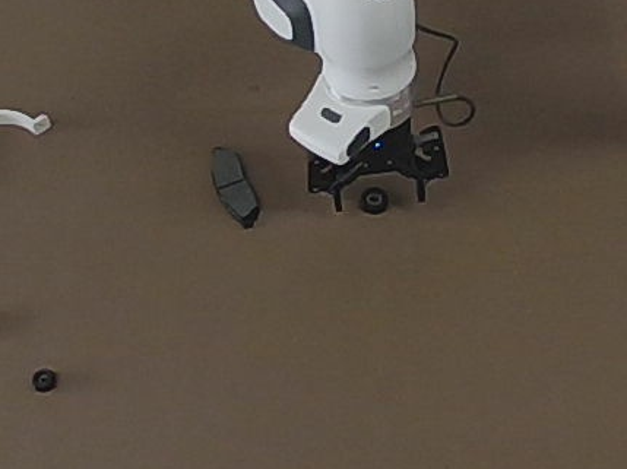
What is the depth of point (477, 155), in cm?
107.1
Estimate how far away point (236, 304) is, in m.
0.950
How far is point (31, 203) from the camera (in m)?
1.017
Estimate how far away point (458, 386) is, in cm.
90.2
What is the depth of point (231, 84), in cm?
113.2
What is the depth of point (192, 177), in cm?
104.4
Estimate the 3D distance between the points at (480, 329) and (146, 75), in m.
0.524
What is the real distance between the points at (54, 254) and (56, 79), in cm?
25.5
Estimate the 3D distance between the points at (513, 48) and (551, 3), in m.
0.102
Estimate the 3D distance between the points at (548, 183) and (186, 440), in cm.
49.0
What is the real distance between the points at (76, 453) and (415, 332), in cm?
35.1
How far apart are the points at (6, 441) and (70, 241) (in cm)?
22.2
